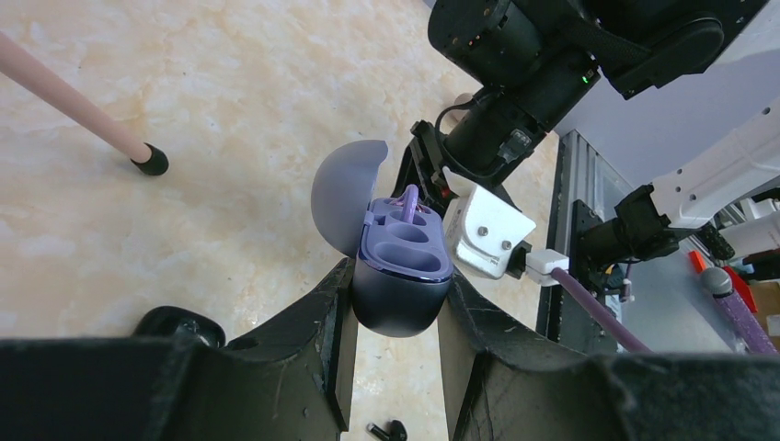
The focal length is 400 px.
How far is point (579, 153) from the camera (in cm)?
77.8
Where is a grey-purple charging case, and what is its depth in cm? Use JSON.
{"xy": [396, 248], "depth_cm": 11.4}
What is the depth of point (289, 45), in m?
0.444
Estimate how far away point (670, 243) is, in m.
0.508
